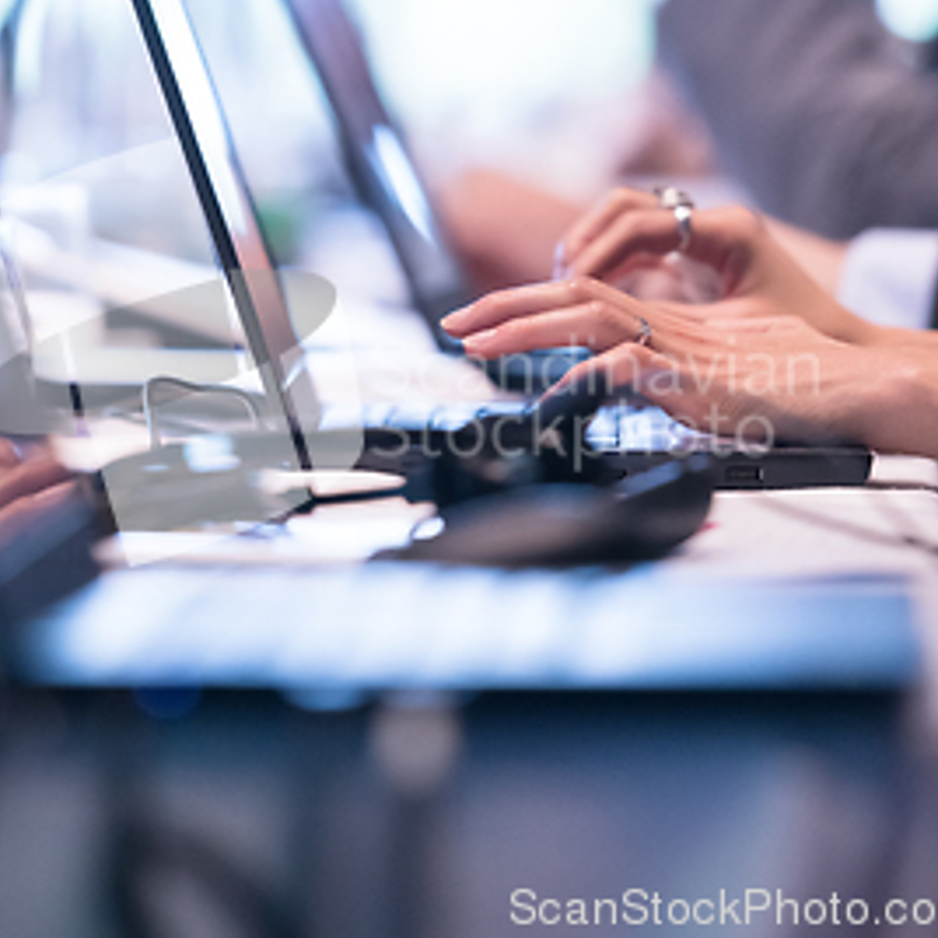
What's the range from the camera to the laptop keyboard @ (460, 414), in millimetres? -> 623 mm
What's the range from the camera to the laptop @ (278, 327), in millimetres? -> 606 mm
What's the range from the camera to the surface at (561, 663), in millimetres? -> 443 mm
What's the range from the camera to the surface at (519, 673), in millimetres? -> 441 mm
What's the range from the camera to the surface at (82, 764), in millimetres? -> 435 mm
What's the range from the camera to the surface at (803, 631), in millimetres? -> 446 mm
